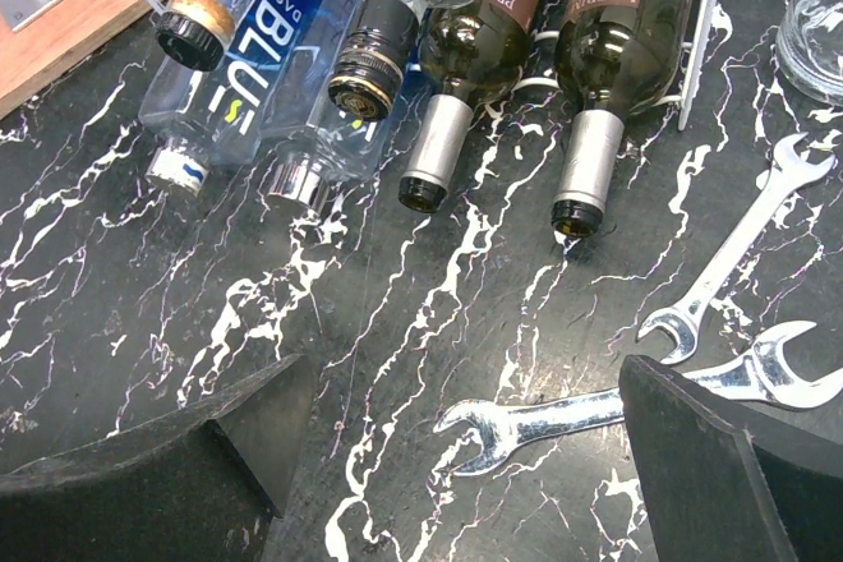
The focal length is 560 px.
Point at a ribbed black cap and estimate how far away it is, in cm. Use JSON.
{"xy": [188, 41], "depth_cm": 25.2}
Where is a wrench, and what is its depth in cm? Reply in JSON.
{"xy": [677, 319], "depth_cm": 32.2}
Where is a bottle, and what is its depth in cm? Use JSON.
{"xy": [625, 24], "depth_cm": 31.2}
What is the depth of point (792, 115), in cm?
35.0
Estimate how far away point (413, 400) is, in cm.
33.8
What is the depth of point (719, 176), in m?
0.35
